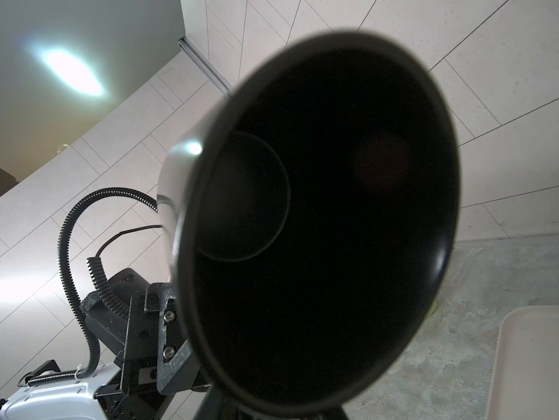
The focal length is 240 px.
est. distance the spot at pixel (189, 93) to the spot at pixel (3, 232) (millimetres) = 659
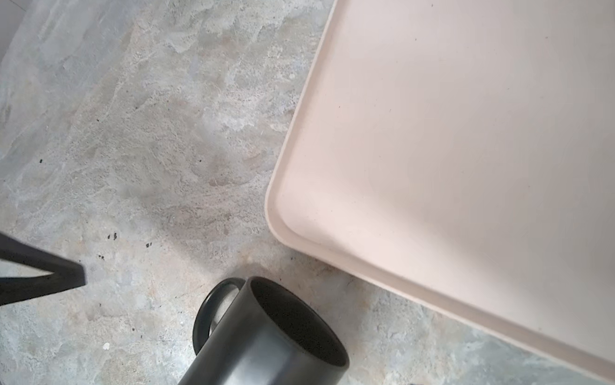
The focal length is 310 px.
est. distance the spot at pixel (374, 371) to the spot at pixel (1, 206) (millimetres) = 510
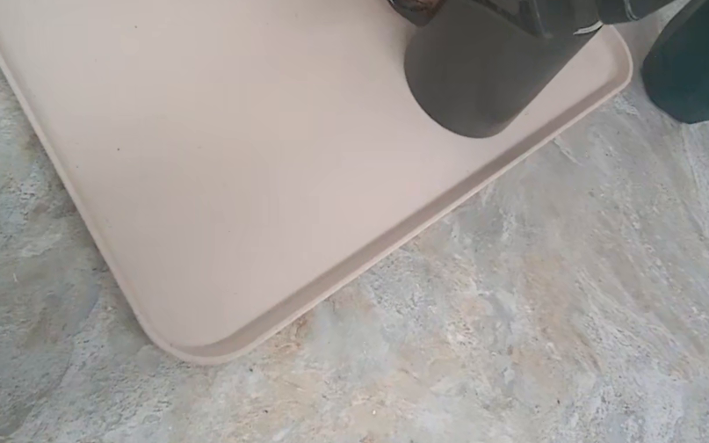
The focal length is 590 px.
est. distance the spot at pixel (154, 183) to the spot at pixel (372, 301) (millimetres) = 121
